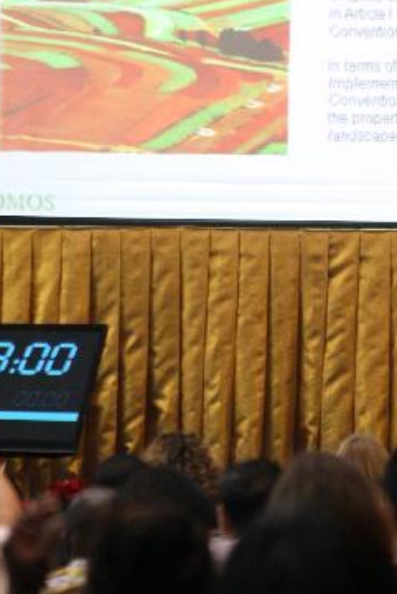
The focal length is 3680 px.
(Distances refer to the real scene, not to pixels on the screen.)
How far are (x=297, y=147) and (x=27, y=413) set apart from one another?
400 cm

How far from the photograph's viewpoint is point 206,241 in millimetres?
17212

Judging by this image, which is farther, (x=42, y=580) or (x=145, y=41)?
(x=145, y=41)

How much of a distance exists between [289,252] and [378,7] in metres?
1.22

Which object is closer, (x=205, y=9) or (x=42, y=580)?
(x=42, y=580)

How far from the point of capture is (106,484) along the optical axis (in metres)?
8.34

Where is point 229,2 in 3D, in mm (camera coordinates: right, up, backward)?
(147, 1381, -17231)

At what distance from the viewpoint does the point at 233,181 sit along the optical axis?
56.3 ft

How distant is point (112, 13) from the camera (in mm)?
17311

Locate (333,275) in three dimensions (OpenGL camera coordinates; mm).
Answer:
(630, 100, -17130)

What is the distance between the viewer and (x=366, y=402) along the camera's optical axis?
17.1 meters

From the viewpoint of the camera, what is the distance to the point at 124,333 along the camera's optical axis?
1736 centimetres

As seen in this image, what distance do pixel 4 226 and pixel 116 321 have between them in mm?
697

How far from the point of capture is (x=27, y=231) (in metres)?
17.3

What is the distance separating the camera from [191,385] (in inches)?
681

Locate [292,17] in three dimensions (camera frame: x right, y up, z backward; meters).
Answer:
(0.44, 1.31, -17.14)

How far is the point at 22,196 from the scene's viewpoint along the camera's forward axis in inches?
683

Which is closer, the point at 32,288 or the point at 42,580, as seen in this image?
the point at 42,580

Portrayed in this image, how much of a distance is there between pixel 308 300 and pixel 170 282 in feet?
2.18

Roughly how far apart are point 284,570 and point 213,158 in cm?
1384

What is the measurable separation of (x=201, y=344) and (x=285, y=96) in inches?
48.9
